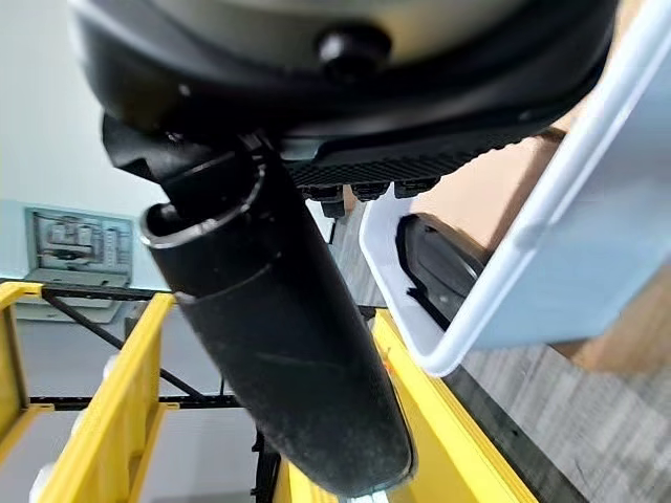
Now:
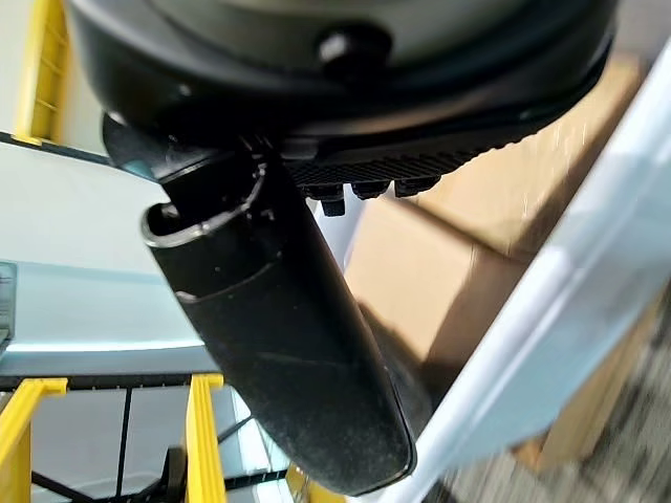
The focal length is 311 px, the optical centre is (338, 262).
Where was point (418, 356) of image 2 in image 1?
[479, 250]
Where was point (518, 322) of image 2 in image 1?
[565, 176]
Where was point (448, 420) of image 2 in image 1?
[500, 273]
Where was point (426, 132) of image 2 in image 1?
on the gripper
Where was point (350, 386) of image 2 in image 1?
on the gripper
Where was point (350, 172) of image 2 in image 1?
on the gripper
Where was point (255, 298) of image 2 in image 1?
on the gripper
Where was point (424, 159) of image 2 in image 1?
on the gripper
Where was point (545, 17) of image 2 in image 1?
on the gripper
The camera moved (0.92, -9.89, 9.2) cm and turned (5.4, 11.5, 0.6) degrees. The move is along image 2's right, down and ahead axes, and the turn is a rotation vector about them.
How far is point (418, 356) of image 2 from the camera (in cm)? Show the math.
Same point in image 1: (479, 250)
Lens distortion: small
Corrected for the turn = (479, 250) rotated by (-5.4, -11.5, -0.6) degrees = (409, 278)
Disparity in y = 278 - 356 = -78 px
Pixels from centre = 278 - 262 = 16 px
Depth = (focal length * move down - pixels from centre * move ahead) / disparity = (311 * (-9.89) - 16 * 9.2) / (-78) = (-3075.79 - 147.2) / (-78) = -3222.99 / (-78) = 41.3 cm
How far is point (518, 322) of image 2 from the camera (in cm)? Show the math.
Same point in image 1: (565, 176)
Lens distortion: small
Corrected for the turn = (565, 176) rotated by (-5.4, -11.5, -0.6) degrees = (477, 213)
Disparity in y = 213 - 322 = -109 px
Pixels from centre = 213 - 262 = -49 px
Depth = (focal length * move down - pixels from centre * move ahead) / disparity = (311 * (-9.89) - (-49) * 9.2) / (-109) = (-3075.79 - (-450.8)) / (-109) = -2624.99 / (-109) = 24.1 cm
